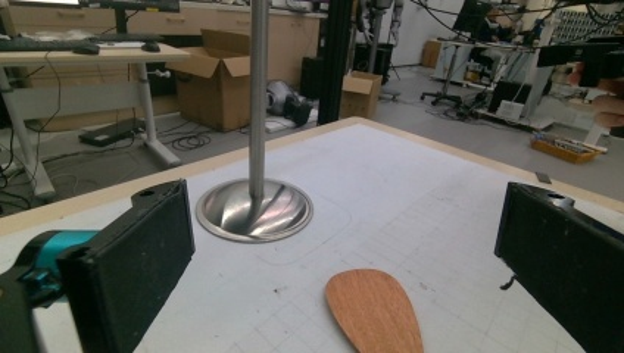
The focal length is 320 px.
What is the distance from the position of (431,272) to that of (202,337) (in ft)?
0.762

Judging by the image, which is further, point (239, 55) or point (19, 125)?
point (239, 55)

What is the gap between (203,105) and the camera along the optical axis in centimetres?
243.6

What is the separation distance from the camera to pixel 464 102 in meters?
3.769

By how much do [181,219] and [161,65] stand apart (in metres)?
2.725

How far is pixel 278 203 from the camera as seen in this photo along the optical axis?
417 mm

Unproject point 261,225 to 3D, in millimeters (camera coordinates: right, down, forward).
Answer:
(-60, 58, 374)

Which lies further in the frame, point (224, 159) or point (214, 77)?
point (214, 77)

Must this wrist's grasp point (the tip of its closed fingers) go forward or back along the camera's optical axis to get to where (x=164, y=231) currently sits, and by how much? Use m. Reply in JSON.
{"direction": "back", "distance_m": 0.033}

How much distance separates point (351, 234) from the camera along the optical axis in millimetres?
385

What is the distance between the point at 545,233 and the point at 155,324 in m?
0.277

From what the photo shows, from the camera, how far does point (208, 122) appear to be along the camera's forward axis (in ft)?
8.169

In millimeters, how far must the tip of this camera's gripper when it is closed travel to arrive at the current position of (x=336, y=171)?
421

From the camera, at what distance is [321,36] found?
11.854 ft

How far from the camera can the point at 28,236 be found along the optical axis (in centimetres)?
33.0

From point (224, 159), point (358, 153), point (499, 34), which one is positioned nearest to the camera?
point (224, 159)

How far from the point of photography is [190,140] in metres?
2.225

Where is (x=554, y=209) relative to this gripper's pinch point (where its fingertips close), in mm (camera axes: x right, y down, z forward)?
(45, 0, -42)

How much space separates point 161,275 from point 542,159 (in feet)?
10.241

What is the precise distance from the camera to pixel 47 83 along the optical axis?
1803 mm

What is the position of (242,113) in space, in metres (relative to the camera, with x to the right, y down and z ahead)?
(-0.551, -0.491, 2.508)

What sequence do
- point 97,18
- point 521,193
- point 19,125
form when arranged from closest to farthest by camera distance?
point 521,193 → point 19,125 → point 97,18

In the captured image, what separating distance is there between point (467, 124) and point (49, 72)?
3398 millimetres

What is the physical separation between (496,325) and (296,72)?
11.498 ft

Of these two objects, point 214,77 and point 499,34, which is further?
point 499,34

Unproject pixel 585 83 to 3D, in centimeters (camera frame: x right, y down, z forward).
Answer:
(32.1, -11.0, 37.3)

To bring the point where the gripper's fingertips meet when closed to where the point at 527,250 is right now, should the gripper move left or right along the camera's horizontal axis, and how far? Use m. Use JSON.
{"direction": "right", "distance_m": 0.044}
